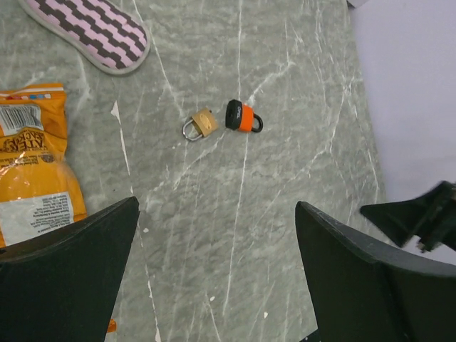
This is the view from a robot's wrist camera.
Input: Straight-line from the fingertips, is the brass padlock at (204, 124) further than 200mm away? Write 1 for yes and 0 for no.
Output: 1
Input: Without moving the gripper, would the glossy orange-red padlock at (239, 117) need to be moved left to get in line with it? Write 1 for yes and 0 for no.
Output: 1
Input: gripper goes 100mm forward, fingertips past the glossy orange-red padlock at (239, 117)? Write 1 for yes and 0 for no.
Output: 0
